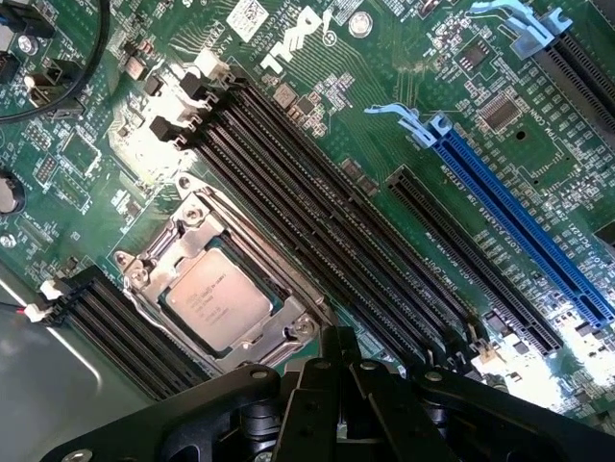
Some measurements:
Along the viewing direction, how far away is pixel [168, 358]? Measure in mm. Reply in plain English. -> The estimated depth of pixel [168, 358] from the camera is 198 millimeters.
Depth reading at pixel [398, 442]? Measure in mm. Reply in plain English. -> The range from the camera to pixel [398, 442] is 72 millimeters.
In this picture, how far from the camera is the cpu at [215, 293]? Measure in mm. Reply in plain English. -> The camera sees the cpu at [215, 293] at a depth of 172 millimeters.
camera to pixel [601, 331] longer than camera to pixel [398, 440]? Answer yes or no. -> Yes
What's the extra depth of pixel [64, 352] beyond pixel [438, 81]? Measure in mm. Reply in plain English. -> Subtracting the depth of pixel [438, 81] from that of pixel [64, 352] gives 74 millimeters.
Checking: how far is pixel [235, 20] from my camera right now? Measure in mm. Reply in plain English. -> Seen from the camera, pixel [235, 20] lies at a depth of 140 millimeters.
